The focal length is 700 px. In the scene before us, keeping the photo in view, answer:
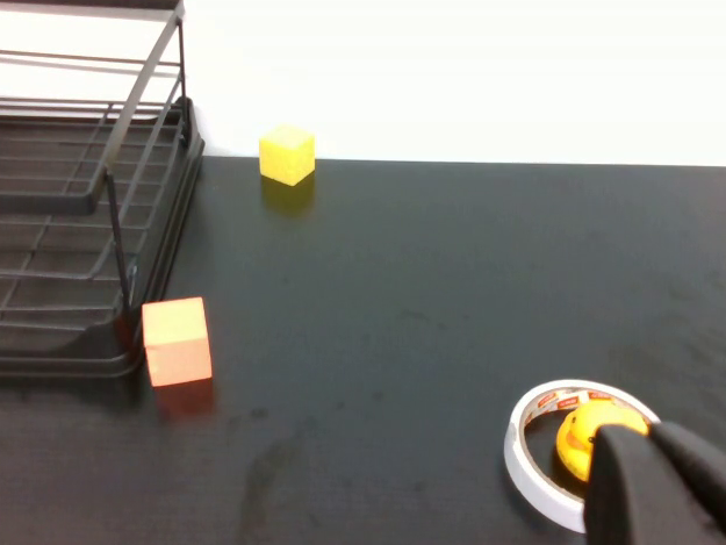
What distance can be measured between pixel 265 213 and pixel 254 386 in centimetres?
18.1

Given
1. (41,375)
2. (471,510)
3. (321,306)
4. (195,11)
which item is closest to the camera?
(471,510)

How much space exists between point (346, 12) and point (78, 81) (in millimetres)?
245

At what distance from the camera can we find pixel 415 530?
364 millimetres

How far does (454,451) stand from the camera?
40.3 centimetres

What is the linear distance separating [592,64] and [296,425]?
0.407 metres

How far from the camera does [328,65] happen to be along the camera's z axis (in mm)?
605

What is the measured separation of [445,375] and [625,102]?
13.28 inches

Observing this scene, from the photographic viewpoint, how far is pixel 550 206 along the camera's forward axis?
605 millimetres

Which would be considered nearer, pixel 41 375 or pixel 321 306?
pixel 41 375

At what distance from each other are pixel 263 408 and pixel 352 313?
0.101 m

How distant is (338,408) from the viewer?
1.385ft

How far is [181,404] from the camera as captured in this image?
1.366 ft

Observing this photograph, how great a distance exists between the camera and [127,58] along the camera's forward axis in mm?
612

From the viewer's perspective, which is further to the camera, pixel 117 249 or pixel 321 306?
pixel 321 306

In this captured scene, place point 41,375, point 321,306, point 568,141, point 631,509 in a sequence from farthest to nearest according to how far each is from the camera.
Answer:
1. point 568,141
2. point 321,306
3. point 41,375
4. point 631,509

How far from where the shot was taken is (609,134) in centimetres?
65.2

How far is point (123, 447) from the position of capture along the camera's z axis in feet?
1.284

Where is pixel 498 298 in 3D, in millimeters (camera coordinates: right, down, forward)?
(98, 18, 508)

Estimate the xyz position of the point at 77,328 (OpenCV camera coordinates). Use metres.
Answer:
(-0.165, 0.032, 0.408)

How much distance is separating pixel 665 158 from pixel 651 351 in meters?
0.268

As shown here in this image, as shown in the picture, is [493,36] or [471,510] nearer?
[471,510]

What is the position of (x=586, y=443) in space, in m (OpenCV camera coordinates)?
(0.119, 0.091, 0.376)
